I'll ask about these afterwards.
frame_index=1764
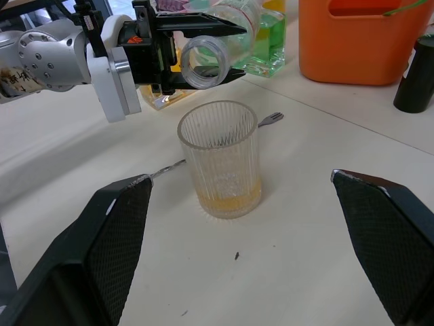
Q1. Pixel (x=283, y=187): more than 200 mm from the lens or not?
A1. yes

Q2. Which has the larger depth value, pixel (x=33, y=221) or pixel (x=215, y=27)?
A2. pixel (x=33, y=221)

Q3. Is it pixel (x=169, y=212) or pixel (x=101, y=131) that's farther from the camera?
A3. pixel (x=101, y=131)

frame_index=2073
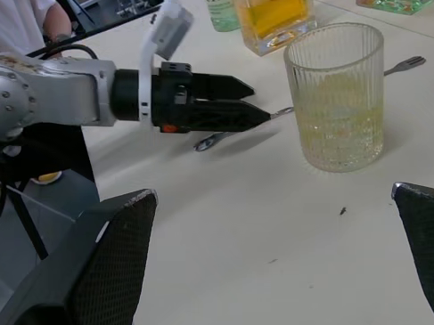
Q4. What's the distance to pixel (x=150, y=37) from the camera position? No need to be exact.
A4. about 297 mm

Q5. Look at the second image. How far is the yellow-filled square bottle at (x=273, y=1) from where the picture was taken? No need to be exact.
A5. about 428 mm

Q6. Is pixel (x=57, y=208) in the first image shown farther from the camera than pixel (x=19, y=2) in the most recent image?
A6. no

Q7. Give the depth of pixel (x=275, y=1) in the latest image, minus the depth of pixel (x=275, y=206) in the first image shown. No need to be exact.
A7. 160 mm

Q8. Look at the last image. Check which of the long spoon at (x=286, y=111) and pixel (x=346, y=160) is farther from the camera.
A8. the long spoon at (x=286, y=111)

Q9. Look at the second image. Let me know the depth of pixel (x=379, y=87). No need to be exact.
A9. about 240 mm

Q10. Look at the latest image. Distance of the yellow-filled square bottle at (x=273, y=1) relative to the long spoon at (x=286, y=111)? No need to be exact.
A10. about 163 mm

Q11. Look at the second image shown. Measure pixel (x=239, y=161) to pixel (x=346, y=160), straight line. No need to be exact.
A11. about 98 mm

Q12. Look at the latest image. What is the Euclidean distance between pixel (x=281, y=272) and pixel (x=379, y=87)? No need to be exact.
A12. about 146 mm

